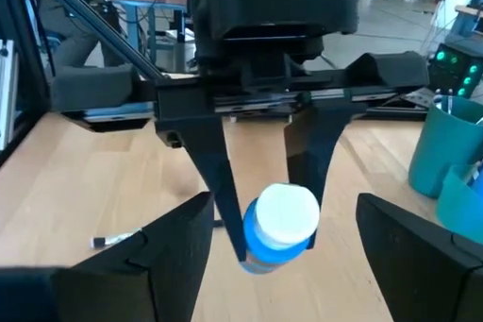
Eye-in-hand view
Question: Judging by the image, how wide do you think the white cap at pixel (287, 208) is in centimetres? Tell me briefly.
Answer: Best guess: 2.6 cm.

Question: If I'm looking through this camera, how far away is the white cap at pixel (287, 208) in centimetres? Tell me briefly.
Answer: 12.7 cm from the camera.

